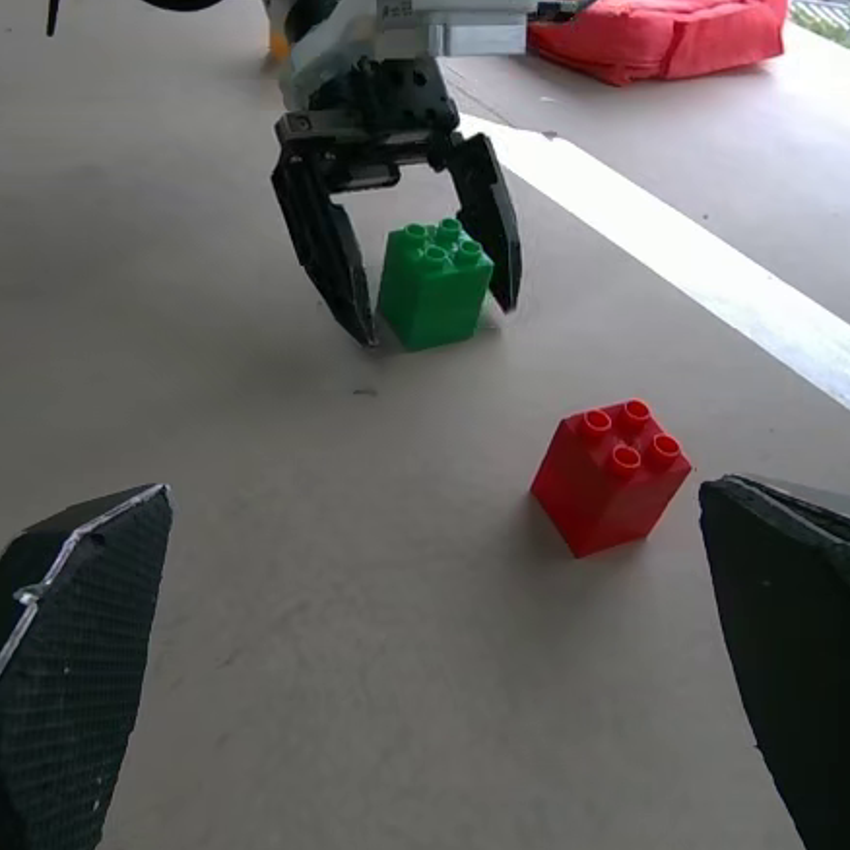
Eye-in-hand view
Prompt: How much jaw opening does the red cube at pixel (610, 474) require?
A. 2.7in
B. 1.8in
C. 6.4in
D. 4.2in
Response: B

